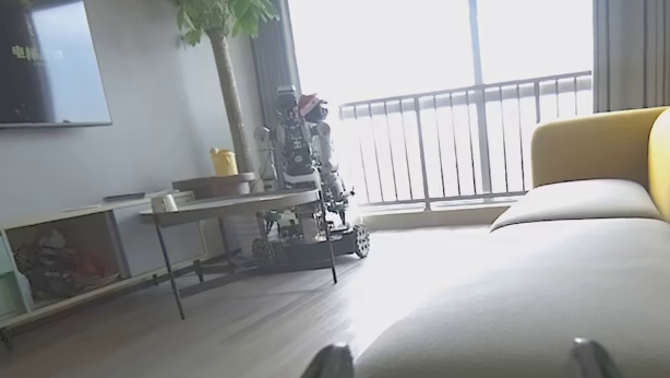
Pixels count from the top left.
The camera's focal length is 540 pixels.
Q1. Distance of the spot at (10,225) from the lens (centimetres)? Just the number.
A1. 225

Q2. I'd like to know how much farther the spot at (394,39) is than the spot at (126,329) from where the camera is. (in centimetres) Just the number.
A2. 139

Q3. Work out how far the spot at (176,207) is from the camera's viewpoint. (in centimetres) Just the number.
A3. 247

Q4. distance from the spot at (311,117) to the spot at (394,39) (centimetres)? Just the number.
A4. 100

Q5. Camera-to-spot at (314,28) range (centimetres)? Just the number.
A5. 397

Q6. The spot at (176,207) is how far from the spot at (10,225) (centimetres)? Just the number.
A6. 57

